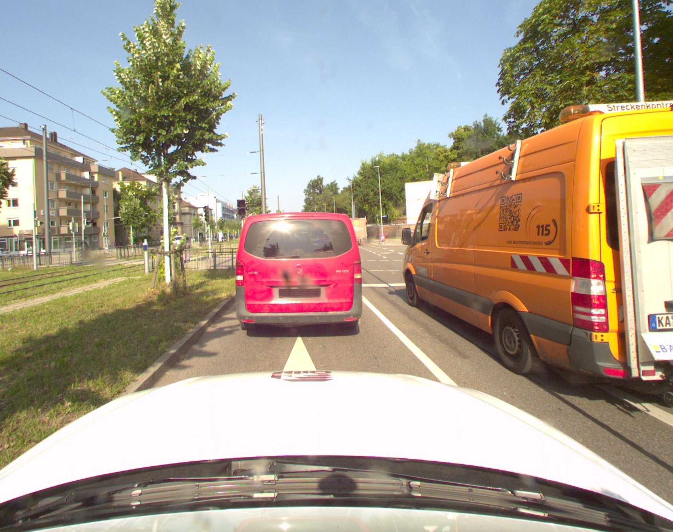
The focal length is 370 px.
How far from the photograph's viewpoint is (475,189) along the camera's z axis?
16.8 ft

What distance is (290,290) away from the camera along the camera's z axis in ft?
17.2

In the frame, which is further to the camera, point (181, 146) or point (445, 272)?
point (181, 146)

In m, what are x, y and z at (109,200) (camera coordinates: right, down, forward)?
(-43.55, -12.31, 65.12)

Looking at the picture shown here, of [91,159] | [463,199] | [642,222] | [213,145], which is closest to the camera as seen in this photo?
[642,222]

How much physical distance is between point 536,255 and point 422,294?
11.7 feet

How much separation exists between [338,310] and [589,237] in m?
2.94

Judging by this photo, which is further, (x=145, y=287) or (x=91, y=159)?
(x=91, y=159)

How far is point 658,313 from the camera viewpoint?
10.5 feet

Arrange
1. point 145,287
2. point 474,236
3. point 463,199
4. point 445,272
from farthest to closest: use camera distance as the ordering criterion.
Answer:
1. point 145,287
2. point 445,272
3. point 463,199
4. point 474,236

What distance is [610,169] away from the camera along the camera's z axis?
3.06 m

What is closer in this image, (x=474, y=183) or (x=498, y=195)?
(x=498, y=195)

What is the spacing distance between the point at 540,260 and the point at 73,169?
234ft

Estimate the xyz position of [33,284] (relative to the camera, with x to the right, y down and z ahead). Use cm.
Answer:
(-1103, 68, 1230)

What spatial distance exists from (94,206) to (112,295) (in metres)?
65.5

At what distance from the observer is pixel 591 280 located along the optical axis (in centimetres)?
332

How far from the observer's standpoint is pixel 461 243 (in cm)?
543

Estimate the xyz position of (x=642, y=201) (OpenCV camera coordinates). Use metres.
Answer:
(2.35, -0.51, 3.11)

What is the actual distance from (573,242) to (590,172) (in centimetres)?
59

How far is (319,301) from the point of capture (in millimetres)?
5153

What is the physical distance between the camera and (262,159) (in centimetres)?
2496

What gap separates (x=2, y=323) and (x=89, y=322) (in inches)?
61.3

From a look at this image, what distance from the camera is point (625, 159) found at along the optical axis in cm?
306
